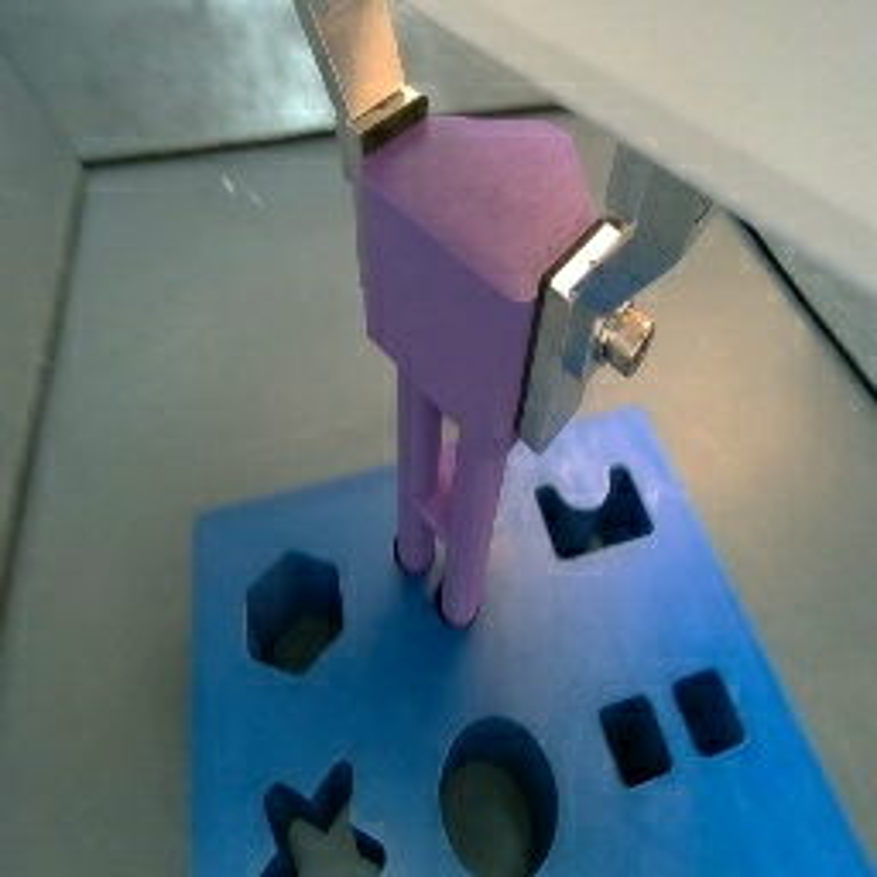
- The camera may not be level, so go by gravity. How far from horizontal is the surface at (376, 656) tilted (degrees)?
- 1°.
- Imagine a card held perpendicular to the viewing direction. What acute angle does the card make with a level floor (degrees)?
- 39°.
